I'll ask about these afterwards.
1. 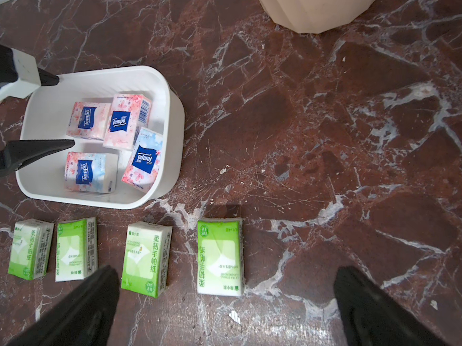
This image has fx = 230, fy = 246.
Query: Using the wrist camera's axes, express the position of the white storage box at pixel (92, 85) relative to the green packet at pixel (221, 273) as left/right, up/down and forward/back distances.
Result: 19.7 cm to the left, 21.5 cm up, 9.5 cm forward
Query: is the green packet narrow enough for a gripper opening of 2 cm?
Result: no
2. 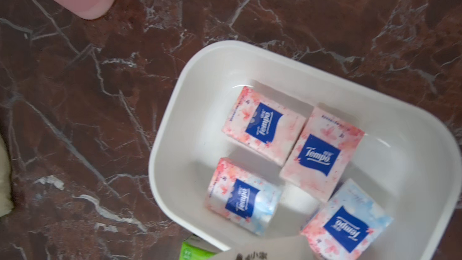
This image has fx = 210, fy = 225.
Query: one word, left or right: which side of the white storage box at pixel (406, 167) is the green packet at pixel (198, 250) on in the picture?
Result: left
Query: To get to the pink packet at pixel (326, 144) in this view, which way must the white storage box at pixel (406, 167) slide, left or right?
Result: left
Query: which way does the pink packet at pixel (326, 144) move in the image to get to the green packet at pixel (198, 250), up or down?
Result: down
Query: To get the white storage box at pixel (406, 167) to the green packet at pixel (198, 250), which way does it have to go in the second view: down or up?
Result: down
